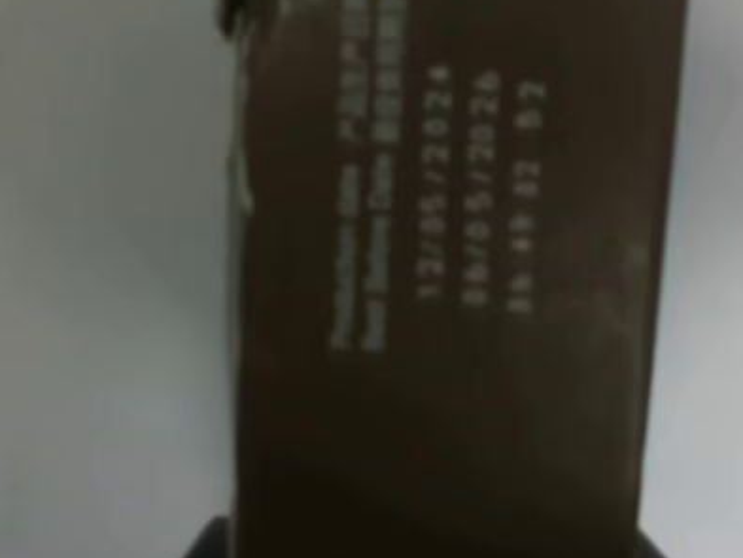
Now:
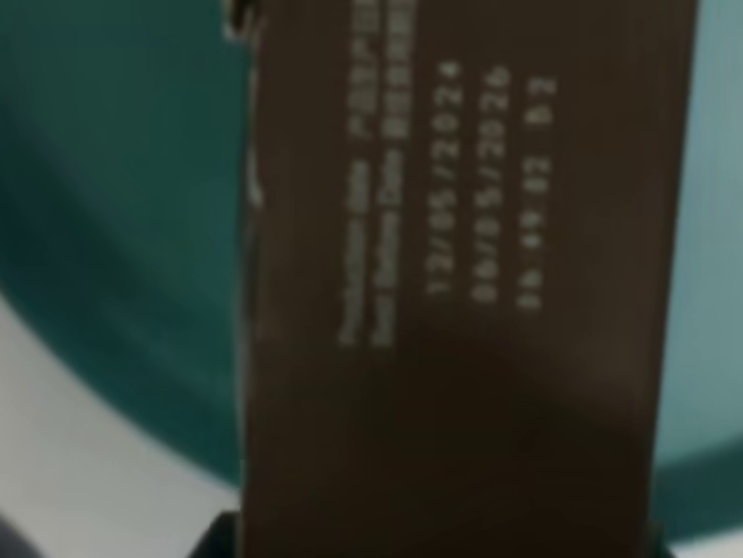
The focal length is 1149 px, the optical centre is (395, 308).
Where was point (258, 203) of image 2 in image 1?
moved
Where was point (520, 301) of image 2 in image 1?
moved
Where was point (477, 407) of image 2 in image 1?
moved
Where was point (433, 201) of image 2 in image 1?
moved
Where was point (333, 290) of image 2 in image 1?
moved
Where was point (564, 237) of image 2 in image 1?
moved
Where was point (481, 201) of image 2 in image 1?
moved
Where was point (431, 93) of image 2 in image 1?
moved
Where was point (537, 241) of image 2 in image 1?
moved
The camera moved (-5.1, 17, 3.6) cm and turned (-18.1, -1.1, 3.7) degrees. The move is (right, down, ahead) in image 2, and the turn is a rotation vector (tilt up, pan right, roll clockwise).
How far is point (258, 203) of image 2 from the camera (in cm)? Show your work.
Match in image 1: it moved, so can't triangulate
Depth by eye ≈ 8.6 cm
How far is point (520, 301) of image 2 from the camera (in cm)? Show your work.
Match in image 1: it moved, so can't triangulate
Depth by eye ≈ 8.7 cm
